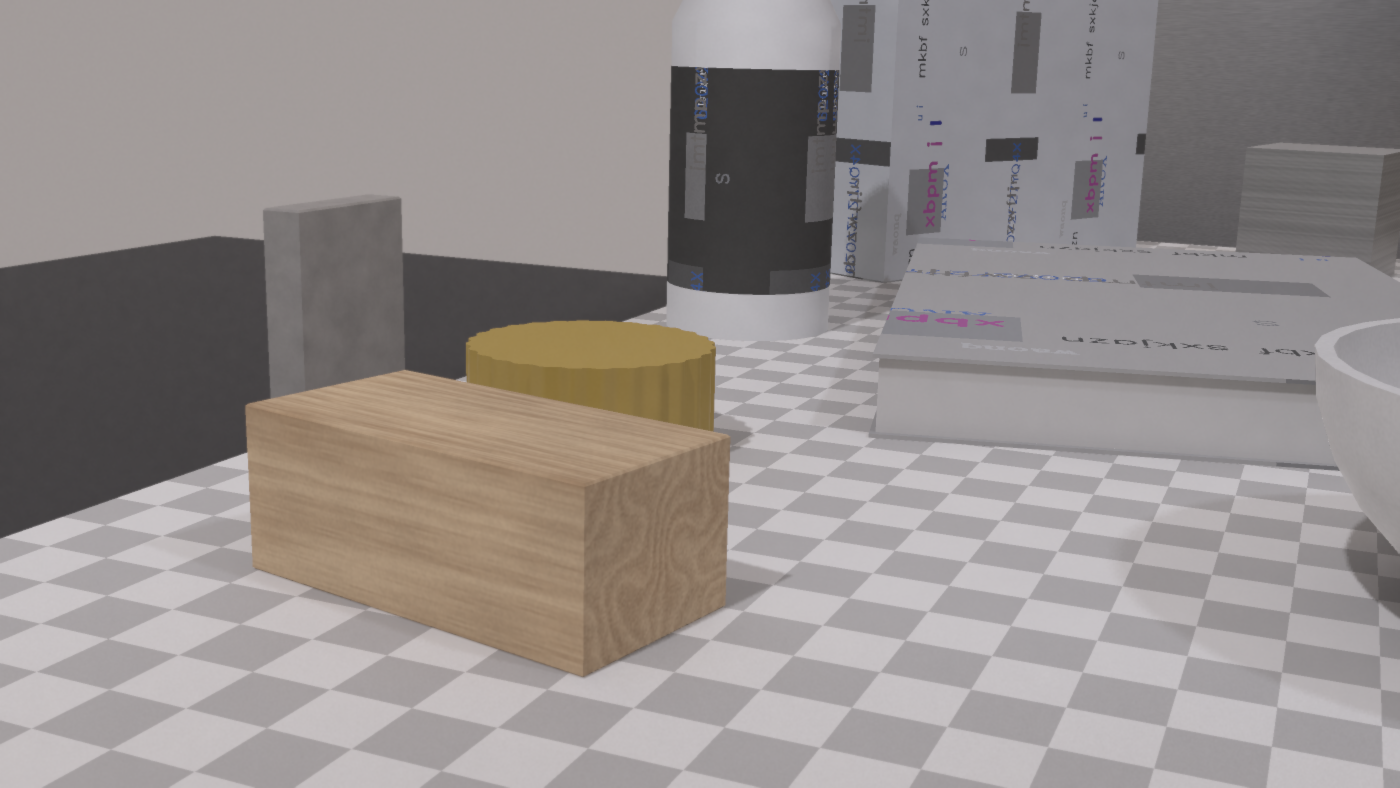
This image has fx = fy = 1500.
Operator: What depth would a depth sensor at the camera report for the cube at pixel column 1321, row 202?
a) 24.8 in
b) 35.2 in
Robot: a) 24.8 in
Operator: Tell me which of the block at pixel column 492, row 513 and the point at column 1045, row 189 is more distant from the lens.
a) the point at column 1045, row 189
b) the block at pixel column 492, row 513
Robot: a) the point at column 1045, row 189
Operator: I need to know: is the point at column 422, row 499 over 4 in from the camera?
a) No
b) Yes
Robot: b) Yes
Operator: Find the real distance, not the image one, between the cube at pixel column 1321, row 202 and the block at pixel column 492, row 513.
a) 4.4 in
b) 20.0 in
c) 9.4 in
Robot: b) 20.0 in
Operator: So how far is the point at column 1045, row 189 from the point at column 883, row 138?
a) 2.5 in
b) 1.4 in
c) 4.2 in
Robot: c) 4.2 in
Operator: Does the point at column 472, row 318 appear closer to the camera than the point at column 243, row 532 in this picture?
a) No
b) Yes
Robot: a) No
Operator: Along the viewing direction, how far away is the point at column 1082, row 250?
a) 37.2 in
b) 22.0 in
Robot: b) 22.0 in
Operator: Tell me how far it is between the point at column 1082, row 250 and the point at column 1115, row 681.
a) 19.7 in
b) 14.1 in
Robot: b) 14.1 in
